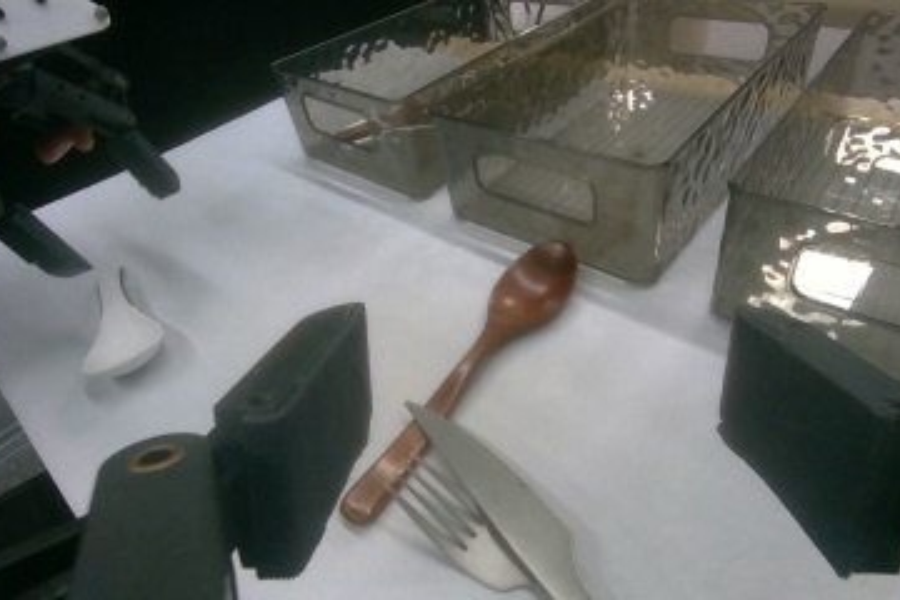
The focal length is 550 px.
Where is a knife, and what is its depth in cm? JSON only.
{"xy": [536, 533], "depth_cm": 20.3}
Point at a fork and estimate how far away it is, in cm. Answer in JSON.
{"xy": [451, 521], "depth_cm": 21.7}
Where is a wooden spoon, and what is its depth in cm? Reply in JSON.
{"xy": [531, 288], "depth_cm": 29.0}
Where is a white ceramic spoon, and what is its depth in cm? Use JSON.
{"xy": [128, 343], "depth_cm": 30.5}
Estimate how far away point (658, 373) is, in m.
0.261
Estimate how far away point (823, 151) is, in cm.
37.7
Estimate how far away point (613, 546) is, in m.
0.205
